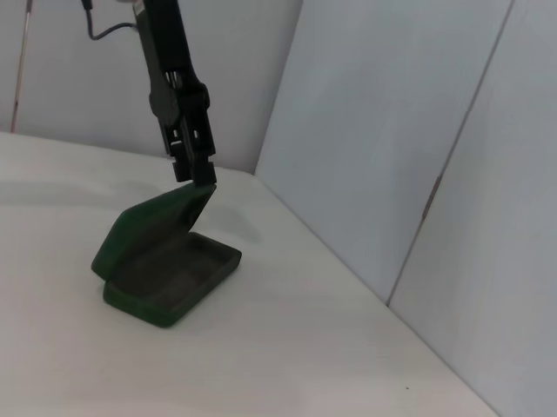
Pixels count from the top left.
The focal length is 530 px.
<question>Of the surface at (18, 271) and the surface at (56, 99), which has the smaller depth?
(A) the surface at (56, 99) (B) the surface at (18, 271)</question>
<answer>(B) the surface at (18, 271)</answer>
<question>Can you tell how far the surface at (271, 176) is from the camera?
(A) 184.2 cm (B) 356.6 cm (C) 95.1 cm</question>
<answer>(C) 95.1 cm</answer>
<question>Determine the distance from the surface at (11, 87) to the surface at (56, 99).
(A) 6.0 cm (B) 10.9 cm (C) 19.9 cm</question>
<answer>(A) 6.0 cm</answer>
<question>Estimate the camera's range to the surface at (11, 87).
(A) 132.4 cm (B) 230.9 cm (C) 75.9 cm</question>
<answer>(C) 75.9 cm</answer>
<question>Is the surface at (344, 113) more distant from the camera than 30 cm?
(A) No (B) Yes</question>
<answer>(B) Yes</answer>
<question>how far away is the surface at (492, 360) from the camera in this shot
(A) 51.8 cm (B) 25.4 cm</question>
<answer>(A) 51.8 cm</answer>
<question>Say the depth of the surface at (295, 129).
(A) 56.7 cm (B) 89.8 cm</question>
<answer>(B) 89.8 cm</answer>
